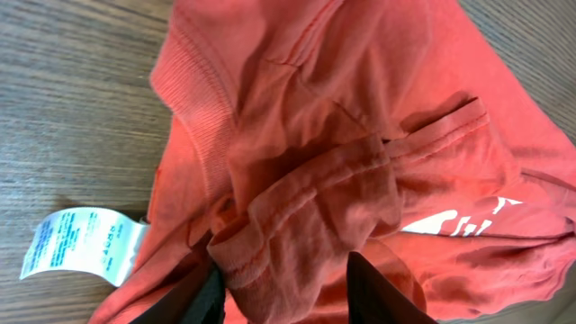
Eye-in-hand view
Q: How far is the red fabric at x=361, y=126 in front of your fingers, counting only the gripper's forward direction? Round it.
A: 6 centimeters
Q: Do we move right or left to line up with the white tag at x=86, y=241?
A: Left
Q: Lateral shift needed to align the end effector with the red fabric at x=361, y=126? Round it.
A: Right by 3 centimeters
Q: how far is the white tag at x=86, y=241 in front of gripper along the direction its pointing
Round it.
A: 2 centimeters
